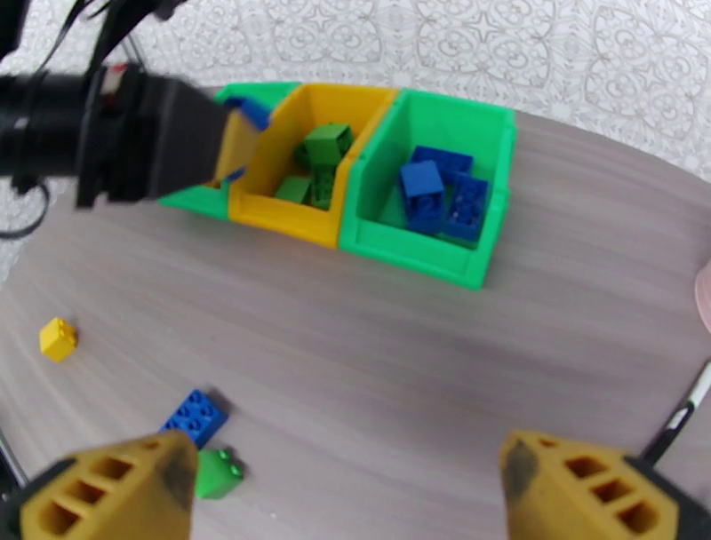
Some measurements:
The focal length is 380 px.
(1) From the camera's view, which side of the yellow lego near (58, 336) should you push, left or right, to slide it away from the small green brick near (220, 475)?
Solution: Right
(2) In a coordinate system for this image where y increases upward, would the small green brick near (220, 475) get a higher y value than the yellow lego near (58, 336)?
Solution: No
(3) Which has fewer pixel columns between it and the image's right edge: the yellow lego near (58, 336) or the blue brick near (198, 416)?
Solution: The blue brick
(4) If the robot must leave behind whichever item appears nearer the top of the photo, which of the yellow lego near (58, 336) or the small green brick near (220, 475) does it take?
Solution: The small green brick
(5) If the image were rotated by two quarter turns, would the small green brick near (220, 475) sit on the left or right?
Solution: Right
